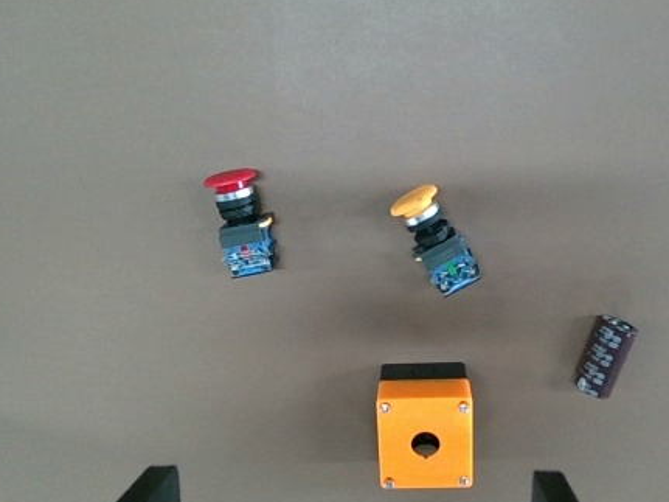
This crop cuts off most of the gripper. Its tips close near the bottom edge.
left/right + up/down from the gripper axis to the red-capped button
Slide 4.3 in left and 3.6 in up.
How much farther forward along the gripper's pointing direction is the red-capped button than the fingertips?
Looks like 11.4 in.
